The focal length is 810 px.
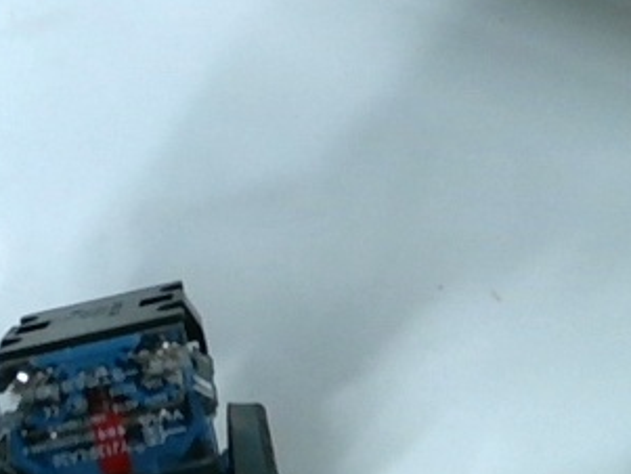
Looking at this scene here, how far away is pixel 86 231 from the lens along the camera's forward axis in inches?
7.10

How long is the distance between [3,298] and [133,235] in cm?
3.4

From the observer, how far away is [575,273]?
0.198 m

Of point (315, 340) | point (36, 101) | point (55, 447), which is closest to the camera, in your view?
point (55, 447)

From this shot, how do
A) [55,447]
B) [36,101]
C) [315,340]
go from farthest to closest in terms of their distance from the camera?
[315,340]
[36,101]
[55,447]

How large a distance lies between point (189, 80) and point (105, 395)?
75mm

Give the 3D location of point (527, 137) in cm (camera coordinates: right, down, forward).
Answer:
(4.6, -2.3, 18.9)

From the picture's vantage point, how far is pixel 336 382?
0.646 feet

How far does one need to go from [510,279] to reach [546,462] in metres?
0.045

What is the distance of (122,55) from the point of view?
0.566 feet

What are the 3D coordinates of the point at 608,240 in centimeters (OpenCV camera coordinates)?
(6.5, 0.0, 19.7)

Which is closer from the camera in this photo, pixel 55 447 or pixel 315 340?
pixel 55 447

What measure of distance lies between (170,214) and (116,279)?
0.020m

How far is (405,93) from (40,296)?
3.73 inches

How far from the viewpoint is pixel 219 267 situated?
0.187 m

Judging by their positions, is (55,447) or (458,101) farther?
(458,101)

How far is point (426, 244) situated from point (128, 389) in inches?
3.30

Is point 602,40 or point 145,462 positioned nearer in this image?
point 145,462

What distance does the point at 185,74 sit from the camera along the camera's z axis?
6.91 inches

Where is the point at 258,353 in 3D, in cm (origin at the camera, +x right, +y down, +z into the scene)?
(-1.4, 2.7, 19.3)

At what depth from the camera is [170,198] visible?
181mm

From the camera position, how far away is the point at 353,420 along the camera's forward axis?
0.654 ft

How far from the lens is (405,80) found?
0.182m
